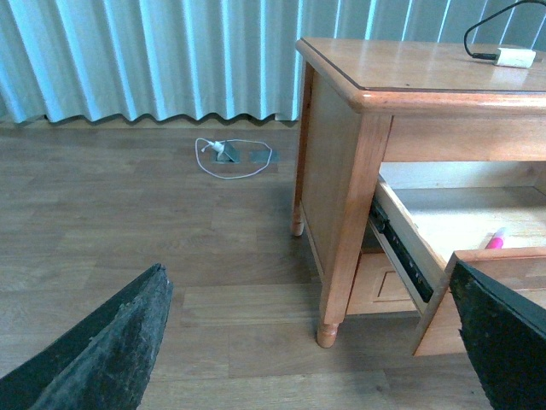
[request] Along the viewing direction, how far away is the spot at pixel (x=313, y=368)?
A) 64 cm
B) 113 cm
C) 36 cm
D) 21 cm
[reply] A
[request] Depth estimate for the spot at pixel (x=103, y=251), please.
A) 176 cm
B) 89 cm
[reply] B
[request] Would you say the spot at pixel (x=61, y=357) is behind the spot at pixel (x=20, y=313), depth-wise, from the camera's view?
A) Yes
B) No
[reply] B
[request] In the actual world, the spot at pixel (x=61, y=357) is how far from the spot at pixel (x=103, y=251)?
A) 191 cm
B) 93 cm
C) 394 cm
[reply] B
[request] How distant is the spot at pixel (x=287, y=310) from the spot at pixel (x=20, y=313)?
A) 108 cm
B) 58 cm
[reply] B
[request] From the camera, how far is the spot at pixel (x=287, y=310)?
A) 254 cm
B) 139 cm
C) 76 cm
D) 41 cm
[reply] C
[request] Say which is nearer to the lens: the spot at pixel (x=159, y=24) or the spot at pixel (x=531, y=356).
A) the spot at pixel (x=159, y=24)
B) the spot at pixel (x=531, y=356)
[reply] B
